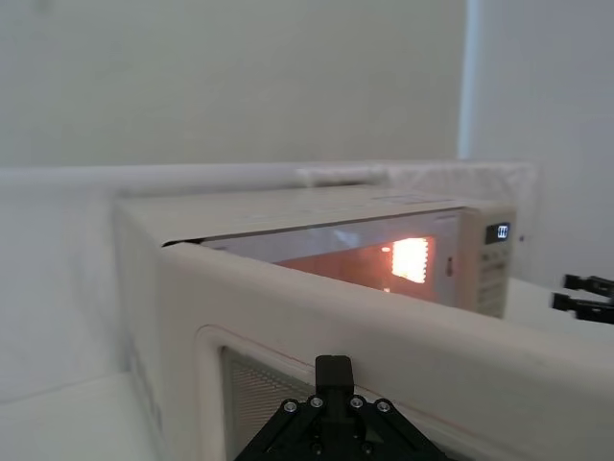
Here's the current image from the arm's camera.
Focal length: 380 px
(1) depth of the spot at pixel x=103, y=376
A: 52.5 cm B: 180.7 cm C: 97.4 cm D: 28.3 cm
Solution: A
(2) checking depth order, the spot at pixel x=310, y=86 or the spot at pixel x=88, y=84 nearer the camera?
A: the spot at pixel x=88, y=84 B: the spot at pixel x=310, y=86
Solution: A
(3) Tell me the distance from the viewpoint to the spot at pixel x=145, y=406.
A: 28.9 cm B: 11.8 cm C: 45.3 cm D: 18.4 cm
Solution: C
